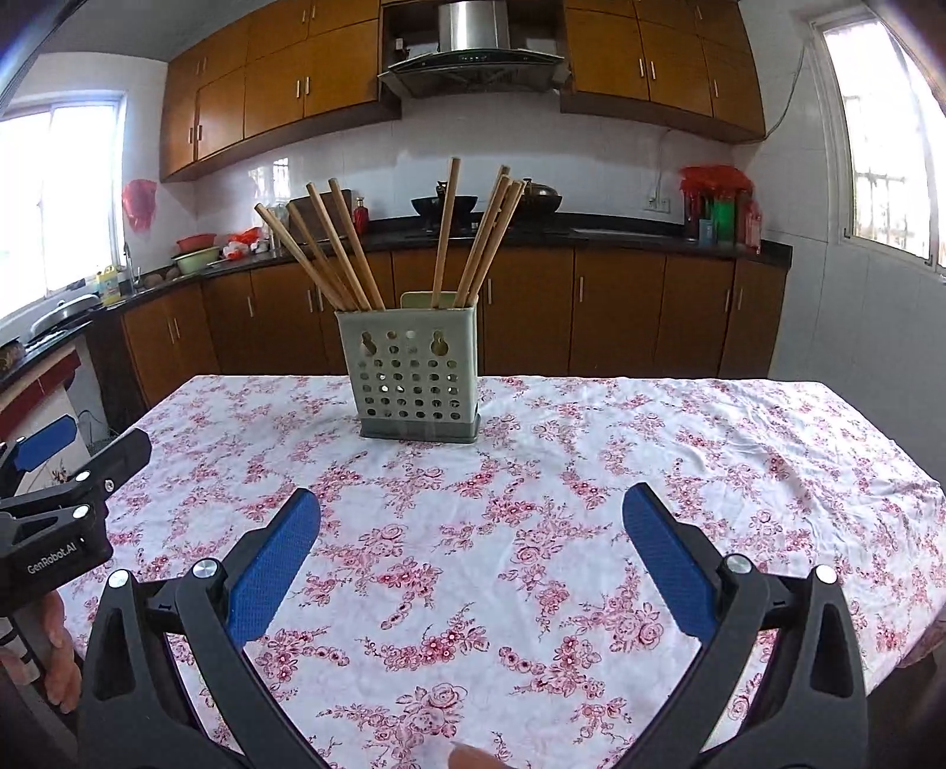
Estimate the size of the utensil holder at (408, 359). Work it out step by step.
Real size ~ 15.2 cm
Edge pixels: (405, 293), (409, 439)
Size in pixels = sqrt((409 - 405)**2 + (439 - 293)**2) = 146 px
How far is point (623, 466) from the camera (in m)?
0.325
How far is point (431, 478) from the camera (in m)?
0.321
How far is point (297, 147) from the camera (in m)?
1.690
